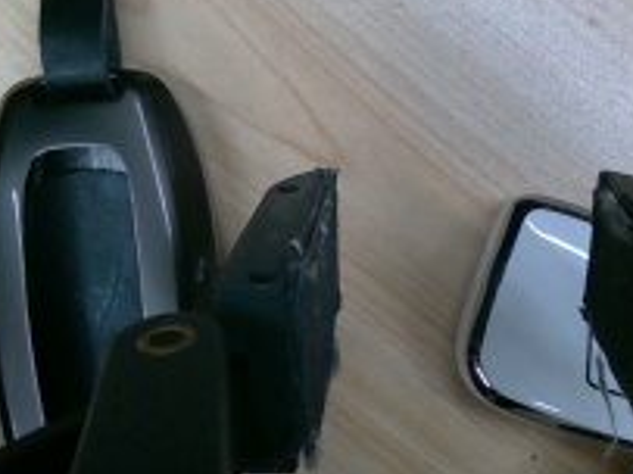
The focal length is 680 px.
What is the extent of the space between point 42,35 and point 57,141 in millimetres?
20

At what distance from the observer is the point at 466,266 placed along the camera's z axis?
13.5 centimetres

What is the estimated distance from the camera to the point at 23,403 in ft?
0.406

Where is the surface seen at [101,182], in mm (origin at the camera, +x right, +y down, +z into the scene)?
(-37, -10, 123)

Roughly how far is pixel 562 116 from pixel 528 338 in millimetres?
47

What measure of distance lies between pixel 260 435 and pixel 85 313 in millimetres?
60

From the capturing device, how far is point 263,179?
13.7 cm

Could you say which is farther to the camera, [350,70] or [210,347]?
[350,70]

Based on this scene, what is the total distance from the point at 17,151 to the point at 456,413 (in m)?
0.094

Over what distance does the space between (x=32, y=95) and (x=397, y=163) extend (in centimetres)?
6.7

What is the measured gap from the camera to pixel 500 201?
134 mm

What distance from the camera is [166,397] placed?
0.211ft

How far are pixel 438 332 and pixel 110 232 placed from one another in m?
0.064

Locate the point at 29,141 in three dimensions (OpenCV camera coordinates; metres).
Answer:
(-0.048, -0.016, 0.123)

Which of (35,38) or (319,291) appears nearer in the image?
(319,291)

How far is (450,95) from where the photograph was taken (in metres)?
0.134

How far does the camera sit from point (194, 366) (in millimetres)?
68

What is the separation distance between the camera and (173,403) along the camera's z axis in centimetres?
6.3

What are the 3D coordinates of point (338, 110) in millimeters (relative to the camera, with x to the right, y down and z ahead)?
(5, -25, 136)

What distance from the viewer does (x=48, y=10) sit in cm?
12.6
